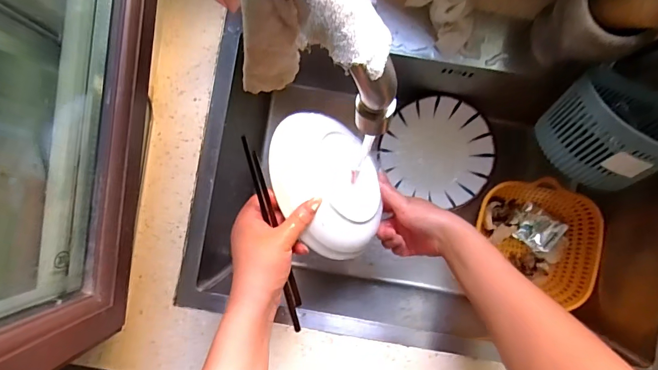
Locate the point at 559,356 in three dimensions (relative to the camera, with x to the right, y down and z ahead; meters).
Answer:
(0.207, 0.153, 0.357)

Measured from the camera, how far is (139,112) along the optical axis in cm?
32.6

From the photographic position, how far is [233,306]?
1.263 ft

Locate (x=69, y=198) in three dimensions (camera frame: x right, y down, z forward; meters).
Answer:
(-0.198, 0.010, 0.303)

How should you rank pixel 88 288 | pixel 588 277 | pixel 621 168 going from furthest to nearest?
pixel 588 277 → pixel 621 168 → pixel 88 288

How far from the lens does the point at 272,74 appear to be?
0.289m

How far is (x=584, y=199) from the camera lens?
65.6cm

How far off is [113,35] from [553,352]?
1.504 ft

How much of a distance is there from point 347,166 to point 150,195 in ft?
0.853

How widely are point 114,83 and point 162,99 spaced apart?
0.749 ft

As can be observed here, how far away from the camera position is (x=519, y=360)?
0.386 meters

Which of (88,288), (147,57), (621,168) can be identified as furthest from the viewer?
(621,168)

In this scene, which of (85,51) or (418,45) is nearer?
(85,51)

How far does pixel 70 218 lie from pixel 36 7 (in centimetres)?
17.9

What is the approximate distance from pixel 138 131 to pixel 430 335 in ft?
1.420

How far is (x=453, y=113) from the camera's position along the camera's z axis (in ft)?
2.211

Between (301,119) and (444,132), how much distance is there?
0.961ft

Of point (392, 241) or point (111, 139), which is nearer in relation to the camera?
point (111, 139)

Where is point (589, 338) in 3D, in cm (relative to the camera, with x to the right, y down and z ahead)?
(23.3, 13.7, 35.6)

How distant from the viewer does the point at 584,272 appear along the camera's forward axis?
2.144 ft

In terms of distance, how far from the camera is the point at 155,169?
52.2cm

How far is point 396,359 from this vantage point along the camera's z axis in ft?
1.690

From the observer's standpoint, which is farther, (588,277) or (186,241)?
(588,277)
